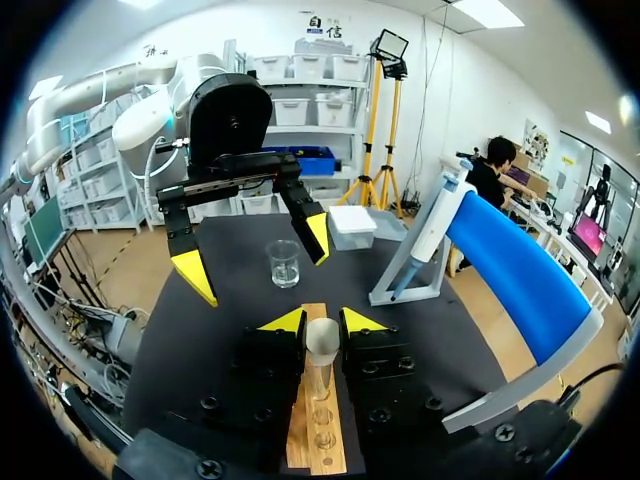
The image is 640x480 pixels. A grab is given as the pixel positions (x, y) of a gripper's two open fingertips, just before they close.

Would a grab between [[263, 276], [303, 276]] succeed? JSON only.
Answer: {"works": false, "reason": "slips"}

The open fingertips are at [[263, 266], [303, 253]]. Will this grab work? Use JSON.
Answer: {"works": true}

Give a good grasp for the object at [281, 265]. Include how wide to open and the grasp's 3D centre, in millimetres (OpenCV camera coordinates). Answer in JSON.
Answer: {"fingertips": [[263, 263], [304, 259]], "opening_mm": 86, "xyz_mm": [-83, 54, 422]}

